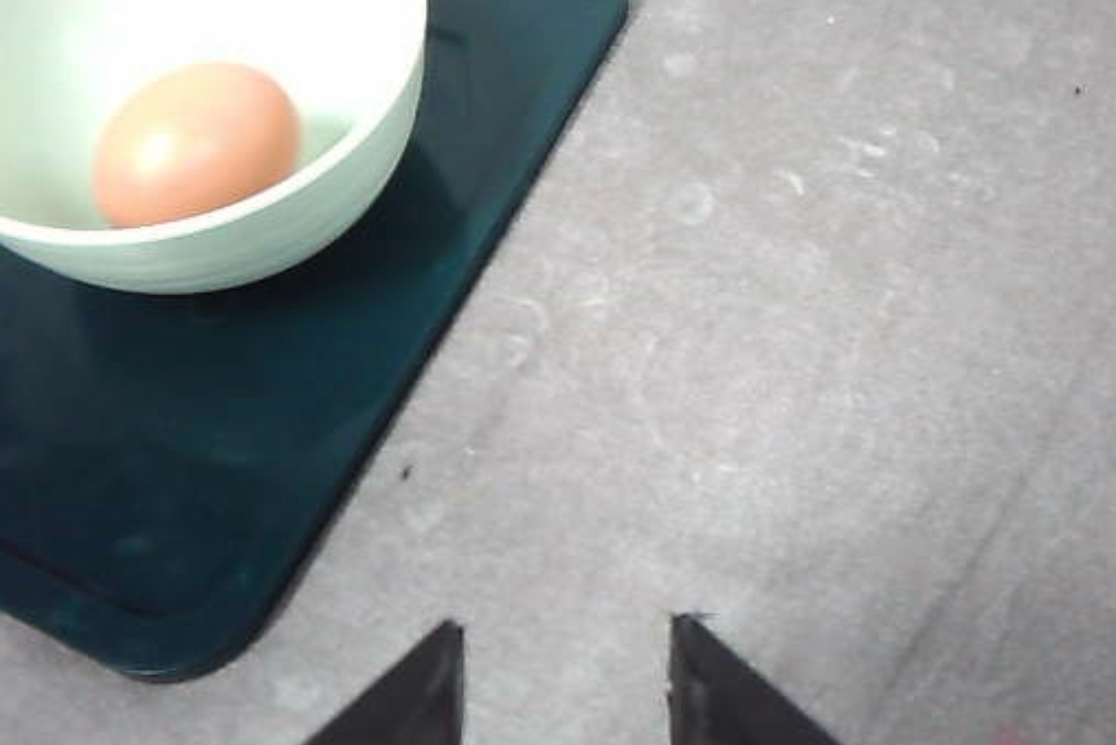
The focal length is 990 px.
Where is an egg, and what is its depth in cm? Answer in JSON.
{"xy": [205, 139], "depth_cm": 25.8}
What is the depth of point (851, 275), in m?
0.283
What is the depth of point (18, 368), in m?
0.270
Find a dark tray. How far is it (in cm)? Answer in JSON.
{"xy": [117, 464], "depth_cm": 25.6}
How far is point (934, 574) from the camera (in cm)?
24.3
